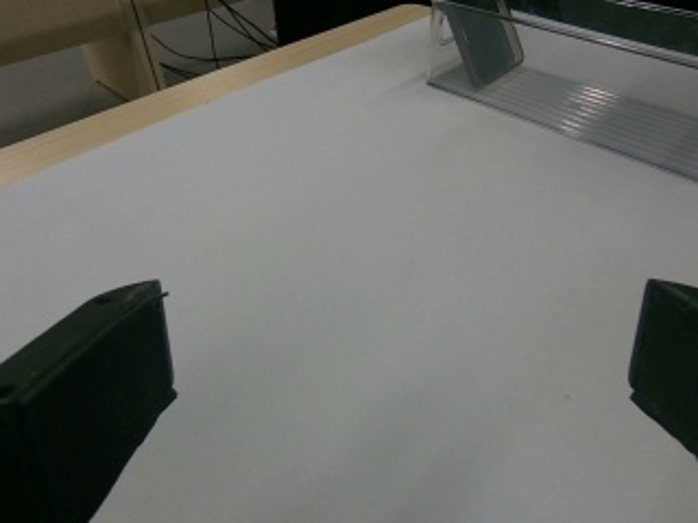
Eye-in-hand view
Query: Would you say the point at (483, 351) sits under 10 cm away from the camera? Answer in JSON.
Result: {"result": false}
Query: Could you work out the distance between the point at (609, 125) and the point at (520, 380), in cm? No need to be exact. Answer in JSON.
Result: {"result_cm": 25}
Query: Could you estimate how much farther the point at (64, 219) is from the camera than the point at (622, 388), in cm? No need to be exact. Answer in JSON.
Result: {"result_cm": 9}
Query: Need to know the nearer one: the point at (114, 345) or the point at (289, 138). Answer in JSON.
Result: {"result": "point at (114, 345)"}
